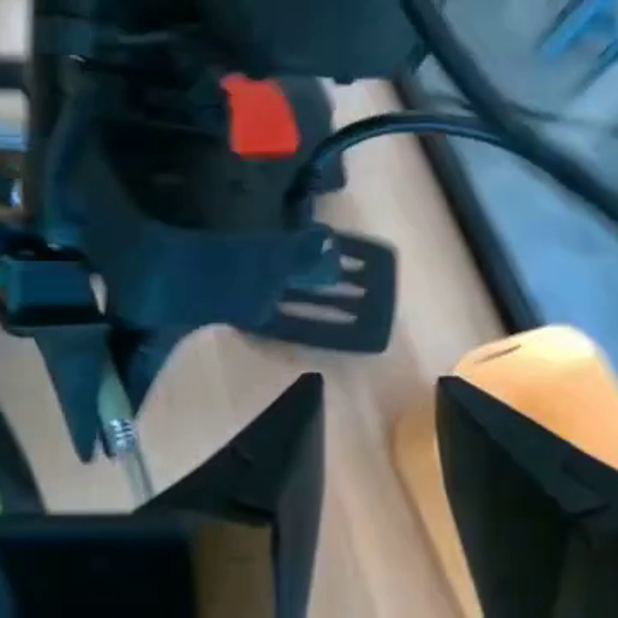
Does hugging the right side of the frame give less or more clearance from the orange container near (562, 412) than hugging the left side? less
Which way should the gripper drift, right or left, to bump into the orange container near (562, 412)? right
